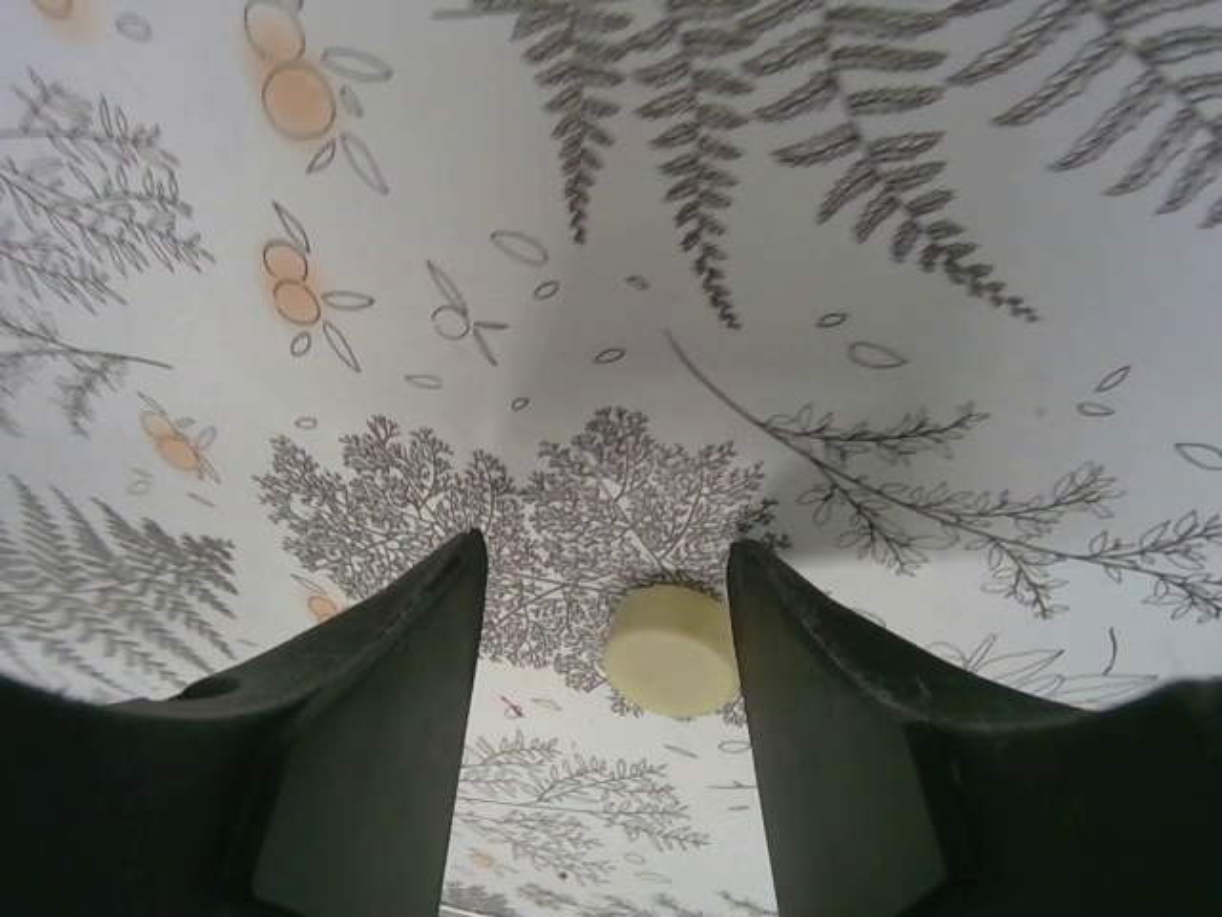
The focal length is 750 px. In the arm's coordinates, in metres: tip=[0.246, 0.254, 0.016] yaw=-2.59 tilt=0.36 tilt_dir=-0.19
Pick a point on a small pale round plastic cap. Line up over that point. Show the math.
Small pale round plastic cap: at (669, 654)
Where the gripper would land: (615, 530)
Gap right in the picture ≈ 0.014 m
Gap up in the picture ≈ -0.024 m
Picture right, in the arm's axes = (cos(yaw), sin(yaw)) = (cos(-2.59), sin(-2.59)) = (-0.852, -0.524)
Picture up, in the arm's axes = (-sin(yaw), cos(yaw)) = (0.524, -0.852)
Move = gap right × picture right + gap up × picture up = 0.014 × (-0.852, -0.524) + (-0.024) × (0.524, -0.852) = (-0.025, 0.013) m
Target = tip + move = (0.246, 0.254) + (-0.025, 0.013) = (0.221, 0.267) m
Length of the move = √((-0.025)² + 0.013²) = 0.028 m
Lined up already (within 0.02 m)? 0.028 ≥ 0.02, so no
